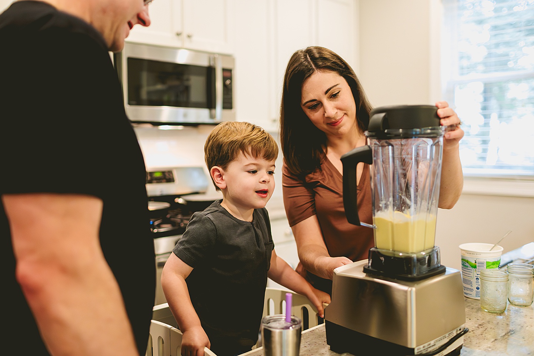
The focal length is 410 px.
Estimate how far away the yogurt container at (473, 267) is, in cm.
117.0
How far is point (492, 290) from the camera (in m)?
1.038
